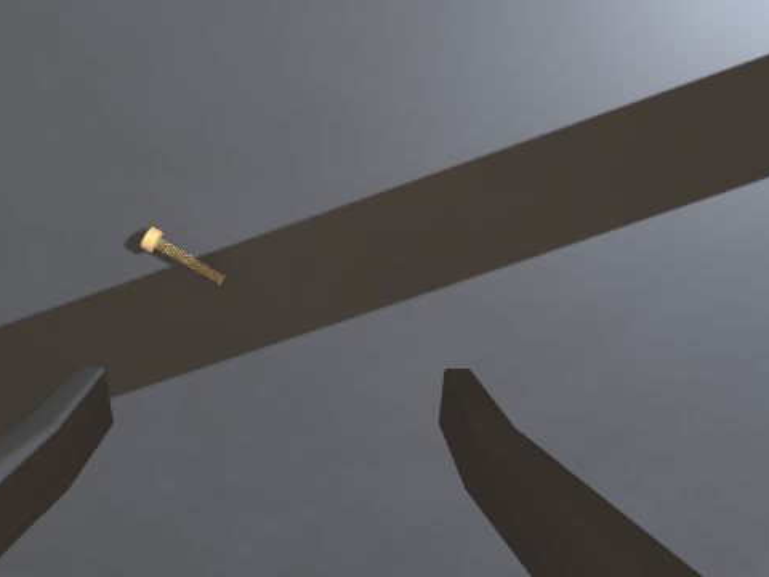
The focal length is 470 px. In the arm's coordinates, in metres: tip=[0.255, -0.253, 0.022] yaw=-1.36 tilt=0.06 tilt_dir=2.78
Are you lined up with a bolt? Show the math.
Bolt: at (177, 254)
Spot straight below the gripper: (298, 270)
Gap right in the image ≈ -0.049 m
Gap up in the image ≈ 0.009 m
Image right, in the arm's axes = (cos(yaw), sin(yaw)) = (cos(-1.36), sin(-1.36)) = (0.209, -0.978)
Image up, in the arm's axes = (-sin(yaw), cos(yaw)) = (0.978, 0.209)
Move = gap right * image right + gap up * image up = -0.049 * (0.209, -0.978) + 0.009 * (0.978, 0.209) = (-0.001, 0.050) m
Target = tip + move = (0.255, -0.253) + (-0.001, 0.050) = (0.254, -0.203) m
Length of the move = sqrt((-0.001)^2 + 0.050^2) = 0.050 m
Lined up (within 0.02 m)? 0.050 >= 0.02, so no
